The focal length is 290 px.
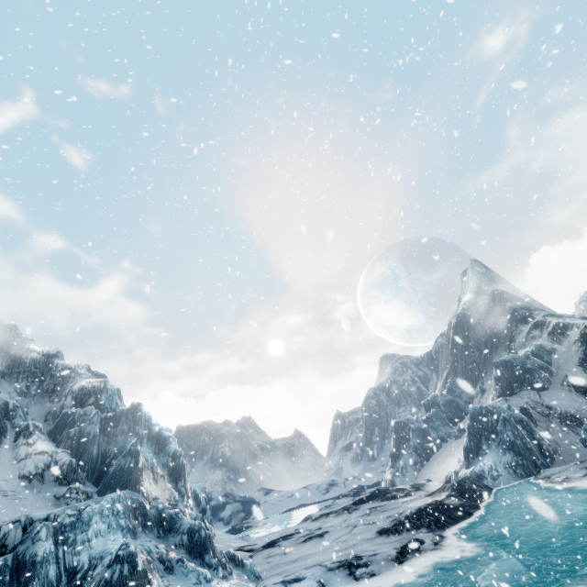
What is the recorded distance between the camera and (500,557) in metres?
11.0

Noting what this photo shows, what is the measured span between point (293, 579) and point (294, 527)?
16690mm

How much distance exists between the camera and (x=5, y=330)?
35.1 metres

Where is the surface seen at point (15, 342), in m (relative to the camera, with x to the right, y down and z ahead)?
(-33.25, 5.86, 35.06)

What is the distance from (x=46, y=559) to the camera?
10.7 metres

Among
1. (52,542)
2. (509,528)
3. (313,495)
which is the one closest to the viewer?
(52,542)

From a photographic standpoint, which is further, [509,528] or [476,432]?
[476,432]

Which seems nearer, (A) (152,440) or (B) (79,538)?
(B) (79,538)

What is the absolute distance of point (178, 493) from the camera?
28188 mm

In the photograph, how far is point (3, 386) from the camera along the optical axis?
30.0 m

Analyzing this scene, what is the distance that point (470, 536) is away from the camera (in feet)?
45.4

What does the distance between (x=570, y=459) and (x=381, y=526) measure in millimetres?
17196

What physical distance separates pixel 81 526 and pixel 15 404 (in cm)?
2276

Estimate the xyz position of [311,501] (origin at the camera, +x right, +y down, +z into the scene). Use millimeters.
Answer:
(3186, 37005, 52281)

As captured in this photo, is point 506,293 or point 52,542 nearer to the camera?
point 52,542

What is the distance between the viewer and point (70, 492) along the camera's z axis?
66.4 feet

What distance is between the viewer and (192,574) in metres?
12.0

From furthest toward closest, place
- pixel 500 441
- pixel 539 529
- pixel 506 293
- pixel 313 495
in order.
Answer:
pixel 313 495, pixel 506 293, pixel 500 441, pixel 539 529

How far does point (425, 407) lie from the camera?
4622cm

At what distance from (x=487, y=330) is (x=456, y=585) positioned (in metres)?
49.2

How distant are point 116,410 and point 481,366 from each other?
5144 cm

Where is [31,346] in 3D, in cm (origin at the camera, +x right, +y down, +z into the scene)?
(-3270, 659, 3666)

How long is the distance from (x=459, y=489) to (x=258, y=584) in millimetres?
14858
